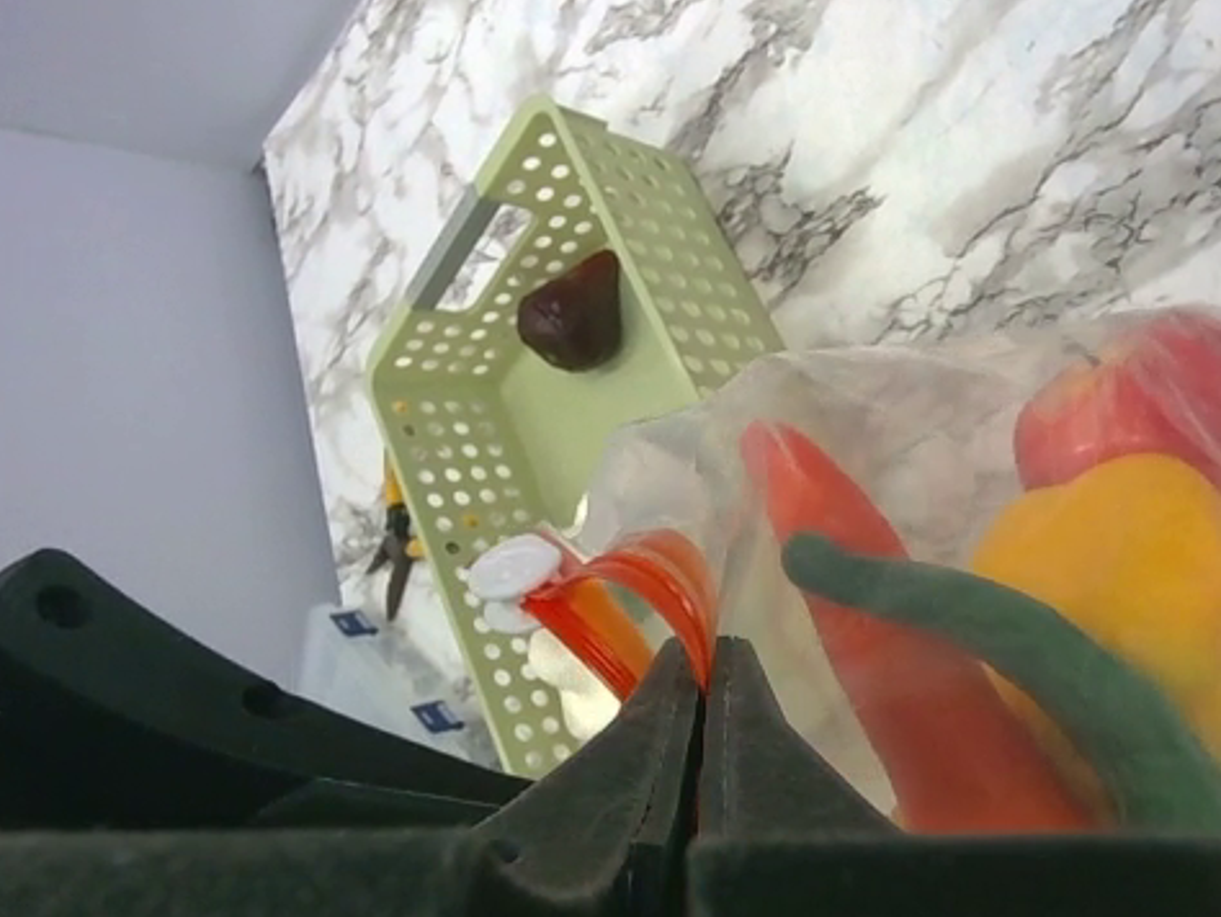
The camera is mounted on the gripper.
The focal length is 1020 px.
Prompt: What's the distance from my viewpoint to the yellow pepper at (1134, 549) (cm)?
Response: That's 26.5 centimetres.

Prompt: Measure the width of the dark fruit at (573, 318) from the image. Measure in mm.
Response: It's about 50 millimetres across.

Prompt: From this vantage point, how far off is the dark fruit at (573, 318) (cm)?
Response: 49.3 centimetres from the camera.

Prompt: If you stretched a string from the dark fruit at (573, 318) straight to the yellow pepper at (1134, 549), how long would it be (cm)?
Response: Somewhere around 31.5 centimetres.

